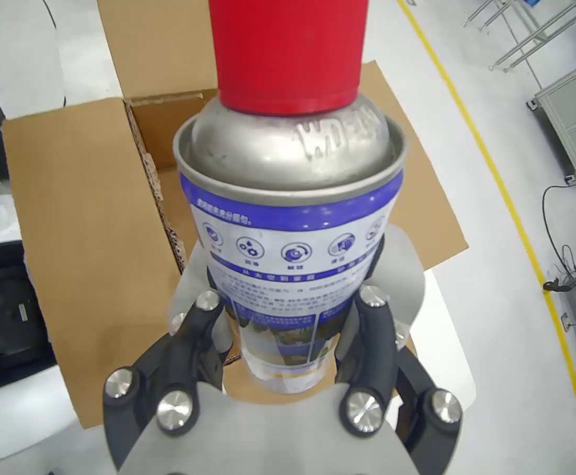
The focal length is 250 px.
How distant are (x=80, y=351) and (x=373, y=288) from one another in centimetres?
24.4

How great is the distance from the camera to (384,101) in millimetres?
354

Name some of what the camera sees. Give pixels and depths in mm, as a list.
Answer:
- spray can (289,180): 58 mm

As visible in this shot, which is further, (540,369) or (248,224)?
(540,369)

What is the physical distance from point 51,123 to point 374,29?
87.59 inches

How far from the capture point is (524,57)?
7.011 feet

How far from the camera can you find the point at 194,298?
9.7cm

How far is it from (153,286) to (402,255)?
0.215 meters

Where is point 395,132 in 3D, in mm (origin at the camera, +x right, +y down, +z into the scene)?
(30, -30, 71)

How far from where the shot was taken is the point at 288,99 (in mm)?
56

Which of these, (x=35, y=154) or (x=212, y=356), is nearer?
(x=212, y=356)

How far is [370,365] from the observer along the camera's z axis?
68 millimetres

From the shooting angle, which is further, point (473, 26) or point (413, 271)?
point (473, 26)

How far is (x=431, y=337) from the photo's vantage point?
509 millimetres

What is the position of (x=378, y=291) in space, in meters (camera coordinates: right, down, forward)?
(0.031, 0.019, 0.088)

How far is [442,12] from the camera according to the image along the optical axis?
7.254 ft

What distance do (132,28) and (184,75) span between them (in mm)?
69

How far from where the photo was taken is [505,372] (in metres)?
1.406
